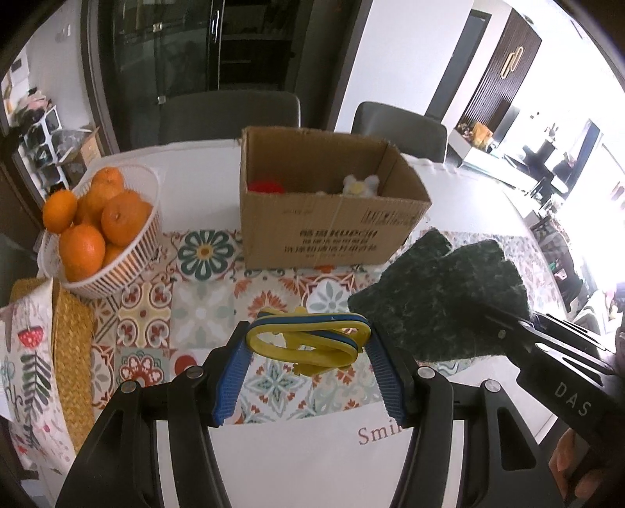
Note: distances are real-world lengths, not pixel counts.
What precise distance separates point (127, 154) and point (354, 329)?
692 mm

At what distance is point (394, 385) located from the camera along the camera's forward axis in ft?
0.250

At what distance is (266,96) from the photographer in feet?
1.564

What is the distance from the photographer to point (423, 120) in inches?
24.54

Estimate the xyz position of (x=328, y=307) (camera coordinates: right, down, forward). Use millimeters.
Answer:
(27, 61, 343)

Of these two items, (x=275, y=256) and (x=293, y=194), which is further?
(x=275, y=256)

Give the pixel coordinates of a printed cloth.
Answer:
(27, 371)

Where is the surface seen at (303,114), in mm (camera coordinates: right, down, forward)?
(-43, -1070, 1463)

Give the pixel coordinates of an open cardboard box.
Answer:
(332,231)

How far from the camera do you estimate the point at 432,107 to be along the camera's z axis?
2.415m

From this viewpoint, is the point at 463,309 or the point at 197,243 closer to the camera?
the point at 463,309

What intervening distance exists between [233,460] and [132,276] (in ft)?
0.958

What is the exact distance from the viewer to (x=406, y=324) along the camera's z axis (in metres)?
0.147

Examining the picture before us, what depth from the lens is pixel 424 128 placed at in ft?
2.091

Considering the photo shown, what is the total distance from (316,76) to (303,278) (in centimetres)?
149.6

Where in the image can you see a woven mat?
(72, 351)

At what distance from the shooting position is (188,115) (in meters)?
0.456

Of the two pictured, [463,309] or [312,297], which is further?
[312,297]

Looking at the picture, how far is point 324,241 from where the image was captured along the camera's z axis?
0.308 metres

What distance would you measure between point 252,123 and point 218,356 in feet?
1.934
